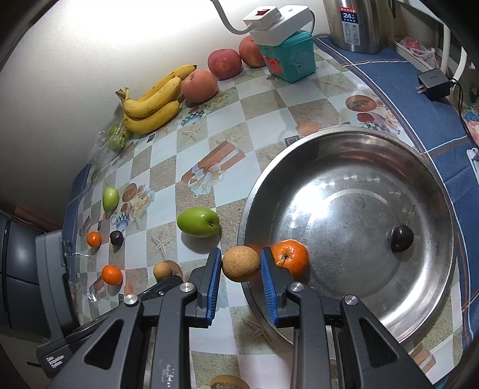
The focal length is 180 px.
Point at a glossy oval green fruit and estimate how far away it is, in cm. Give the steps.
Location: (200, 222)
Edge pixels: (198, 206), (198, 237)
Span in the image = 237 - 206 = 31 px
True span ≈ 3.4 cm
Distance = focal length × true span / span in the image = 180 × 3.4 / 31 = 19.7 cm
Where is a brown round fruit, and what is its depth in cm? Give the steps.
Location: (240, 265)
Edge pixels: (240, 246), (240, 282)
Span in the image = 282 - 246 = 36 px
True span ≈ 2.5 cm
Distance = focal length × true span / span in the image = 180 × 2.5 / 36 = 12.5 cm
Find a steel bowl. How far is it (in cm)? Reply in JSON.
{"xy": [336, 192], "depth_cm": 18.1}
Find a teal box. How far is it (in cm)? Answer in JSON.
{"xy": [290, 59], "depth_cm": 21.6}
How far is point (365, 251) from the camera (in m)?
0.15
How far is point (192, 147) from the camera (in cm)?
29.3
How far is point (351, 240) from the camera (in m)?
0.16
